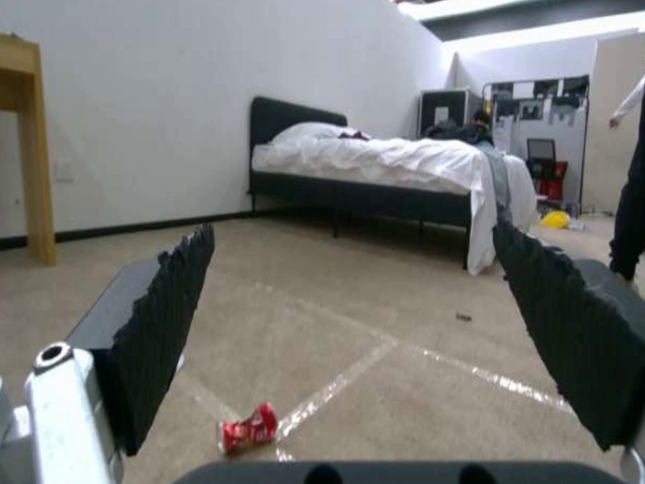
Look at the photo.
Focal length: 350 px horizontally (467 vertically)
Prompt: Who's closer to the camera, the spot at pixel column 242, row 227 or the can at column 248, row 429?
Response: The can at column 248, row 429.

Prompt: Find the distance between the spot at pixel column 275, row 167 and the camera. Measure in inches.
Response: 115.5 inches.

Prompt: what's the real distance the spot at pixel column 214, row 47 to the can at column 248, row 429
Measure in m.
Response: 2.622 meters.

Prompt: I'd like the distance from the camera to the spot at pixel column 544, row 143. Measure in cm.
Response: 509.0 centimeters.

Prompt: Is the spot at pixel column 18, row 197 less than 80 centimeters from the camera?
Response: No.

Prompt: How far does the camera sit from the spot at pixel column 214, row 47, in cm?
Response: 276.1 centimeters.

